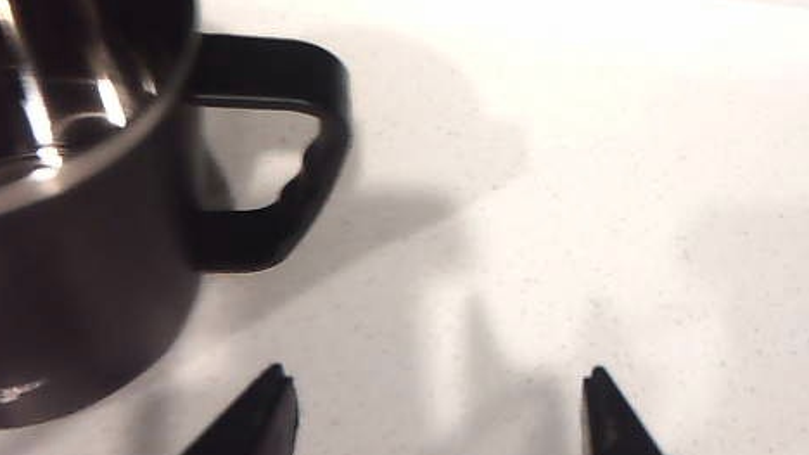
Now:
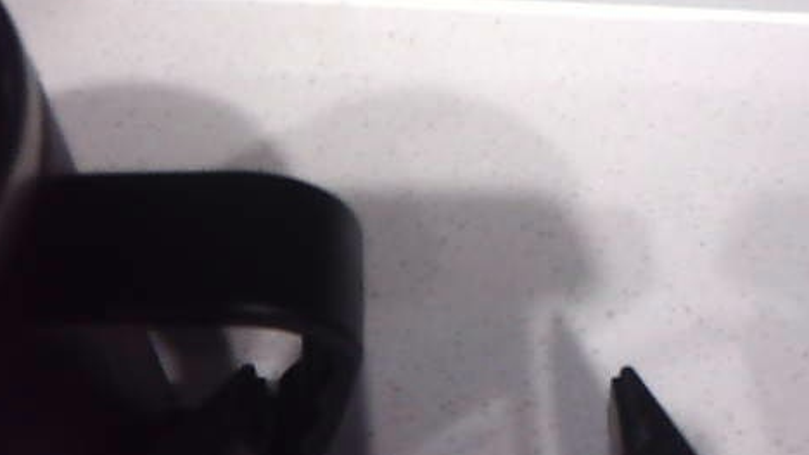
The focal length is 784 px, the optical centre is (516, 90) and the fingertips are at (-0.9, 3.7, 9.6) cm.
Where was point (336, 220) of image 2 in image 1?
[337, 73]
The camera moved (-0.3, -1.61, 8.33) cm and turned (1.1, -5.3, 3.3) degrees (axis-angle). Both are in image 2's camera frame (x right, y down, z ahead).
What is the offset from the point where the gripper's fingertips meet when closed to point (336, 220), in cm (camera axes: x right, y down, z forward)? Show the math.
Same point in image 1: (337, 73)
Lens distortion: small
Corrected for the turn = (337, 73) rotated by (-1.1, 5.3, -3.3) degrees = (412, 96)
Disparity in y = 96 - 220 = -124 px
Pixels from centre = 96 - 90 = 6 px
Depth = (focal length · move down - pixels from centre · move ahead) / disparity = (784 · (-1.61) - 6 · 8.33) / (-124) = (-1262.24 - 49.98) / (-124) = -1312.22 / (-124) = 10.6 cm
Right of the camera = (x - centre x) · depth / focal length = (336 - 516) · 10.6 / 784 = -2.4 cm
Down from the camera = (y - centre y) · depth / focal length = (220 - 90) · 10.6 / 784 = 1.8 cm
Offset = (right, down, depth) - fingertips = (-2.4, 1.8, 10.6) - (-0.9, 3.7, 9.6) = (-1.5, -1.9, 1.0) cm
Between the fingers? no
